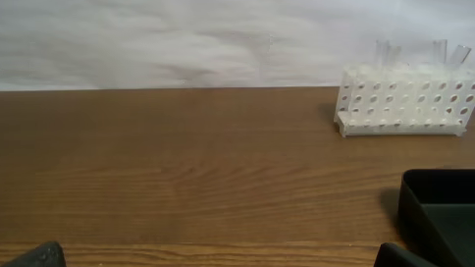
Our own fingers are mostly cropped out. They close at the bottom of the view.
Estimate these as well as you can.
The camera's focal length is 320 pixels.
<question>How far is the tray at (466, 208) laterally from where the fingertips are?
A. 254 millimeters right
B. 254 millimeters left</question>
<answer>A</answer>
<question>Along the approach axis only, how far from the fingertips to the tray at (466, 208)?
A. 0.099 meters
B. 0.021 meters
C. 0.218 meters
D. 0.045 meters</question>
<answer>C</answer>
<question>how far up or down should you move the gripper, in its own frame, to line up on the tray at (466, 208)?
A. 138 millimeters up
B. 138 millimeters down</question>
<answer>B</answer>
